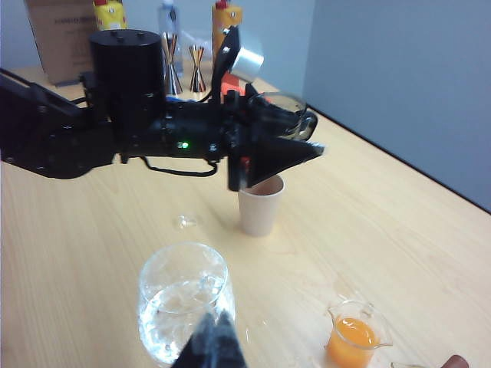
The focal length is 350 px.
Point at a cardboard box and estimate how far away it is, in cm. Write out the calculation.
Location: (57, 34)
Endpoints: (36, 45), (93, 31)
Apparent size = √((93 - 36)² + (45 - 31)²) = 59 px
Physical size ≈ 15.5 cm
Distance from the camera = focal length × physical size / apparent size = 350 × 15.5 / 59 = 91.9 cm
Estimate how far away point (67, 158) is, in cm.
29.7
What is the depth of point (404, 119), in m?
2.048
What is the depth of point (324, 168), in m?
0.743
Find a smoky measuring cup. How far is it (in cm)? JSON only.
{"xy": [285, 107], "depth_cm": 36.6}
